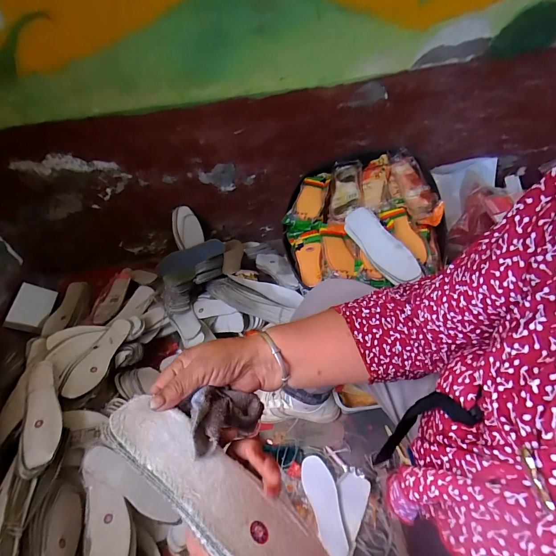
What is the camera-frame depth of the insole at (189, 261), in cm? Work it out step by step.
Opposite edges: (157, 274), (224, 249)
Actual span parallel to the image plane ≈ 23.0 cm
Span in pixels = √((224 - 157)² + (274 - 249)²) = 72 px
Focal length ≈ 320 px
Depth = focal length × actual span / span in pixels = 320 × 23.0 / 72 = 102.2 cm
